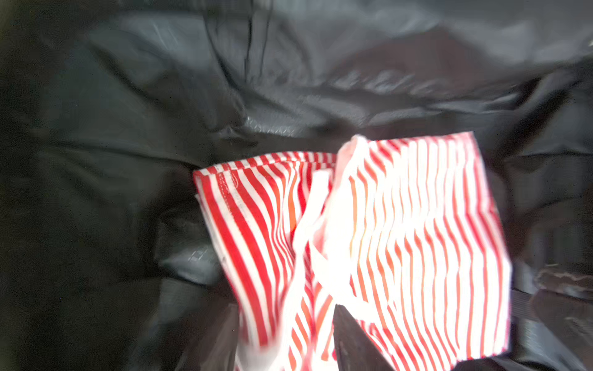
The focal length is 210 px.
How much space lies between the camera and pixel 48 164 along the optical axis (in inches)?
2.66

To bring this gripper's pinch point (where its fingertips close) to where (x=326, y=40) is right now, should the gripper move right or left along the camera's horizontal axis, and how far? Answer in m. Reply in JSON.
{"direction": "right", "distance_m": 0.021}

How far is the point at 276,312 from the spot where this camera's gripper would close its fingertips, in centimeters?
2.3

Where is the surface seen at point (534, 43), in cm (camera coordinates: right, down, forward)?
(15.1, -8.7, 12.7)

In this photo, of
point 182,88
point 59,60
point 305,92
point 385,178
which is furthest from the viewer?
point 385,178

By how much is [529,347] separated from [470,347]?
3.47 inches

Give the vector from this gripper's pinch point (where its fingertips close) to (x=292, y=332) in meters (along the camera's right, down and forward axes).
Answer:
(0.004, 0.019, 0.021)

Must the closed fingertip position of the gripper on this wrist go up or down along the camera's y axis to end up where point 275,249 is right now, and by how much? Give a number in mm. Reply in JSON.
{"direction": "up", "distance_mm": 21}

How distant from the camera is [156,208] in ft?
0.335

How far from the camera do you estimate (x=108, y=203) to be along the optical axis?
83 mm

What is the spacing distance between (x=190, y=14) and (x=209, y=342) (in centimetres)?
11.2

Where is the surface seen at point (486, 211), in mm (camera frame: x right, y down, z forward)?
(175, 12, 182)

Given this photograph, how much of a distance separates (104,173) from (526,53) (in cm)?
23.9

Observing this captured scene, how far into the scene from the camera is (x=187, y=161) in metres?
0.112

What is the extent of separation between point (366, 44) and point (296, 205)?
0.314 ft

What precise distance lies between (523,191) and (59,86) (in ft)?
1.066

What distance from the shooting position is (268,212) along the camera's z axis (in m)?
0.130

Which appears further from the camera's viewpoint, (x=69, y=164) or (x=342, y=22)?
(x=342, y=22)

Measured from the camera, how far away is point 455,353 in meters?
0.180

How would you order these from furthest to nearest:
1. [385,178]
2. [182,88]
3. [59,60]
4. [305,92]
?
[385,178] → [305,92] → [182,88] → [59,60]

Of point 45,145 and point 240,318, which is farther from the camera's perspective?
point 240,318

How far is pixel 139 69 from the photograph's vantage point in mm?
83

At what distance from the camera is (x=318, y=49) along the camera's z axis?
0.112 m

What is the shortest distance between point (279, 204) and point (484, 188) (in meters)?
0.184

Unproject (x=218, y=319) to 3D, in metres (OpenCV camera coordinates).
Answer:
(-0.027, 0.045, 0.081)

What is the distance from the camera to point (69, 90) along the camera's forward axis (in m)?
0.068
